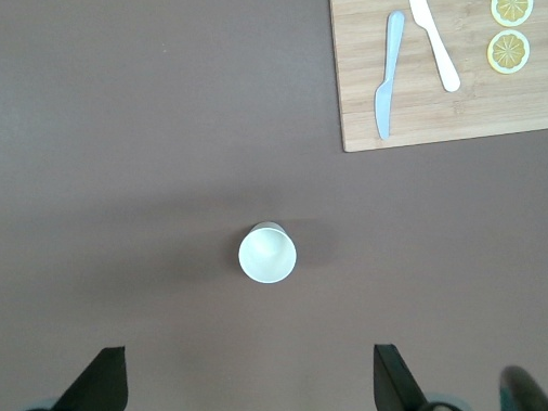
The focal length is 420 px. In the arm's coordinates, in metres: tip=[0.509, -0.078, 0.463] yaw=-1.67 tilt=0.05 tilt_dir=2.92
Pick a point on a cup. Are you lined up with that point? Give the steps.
Cup: pixel (266, 251)
Spot straight below the gripper: (269, 186)
Offset right in the picture: about -0.003 m
Offset up in the picture: about -0.079 m
Picture right, in the arm's axes = (cos(yaw), sin(yaw)) = (cos(-1.67), sin(-1.67)) = (-0.099, -0.995)
Picture up, in the arm's axes = (-sin(yaw), cos(yaw)) = (0.995, -0.099)
Move = offset right * picture right + offset up * picture up = -0.003 * (-0.099, -0.995) + (-0.079) * (0.995, -0.099) = (-0.078, 0.011) m
New position = tip + move = (0.509, -0.078) + (-0.078, 0.011) = (0.431, -0.067) m
Length of the move = sqrt((-0.078)^2 + 0.011^2) = 0.079 m
Lined up (within 0.02 m)? 0.079 >= 0.02, so no
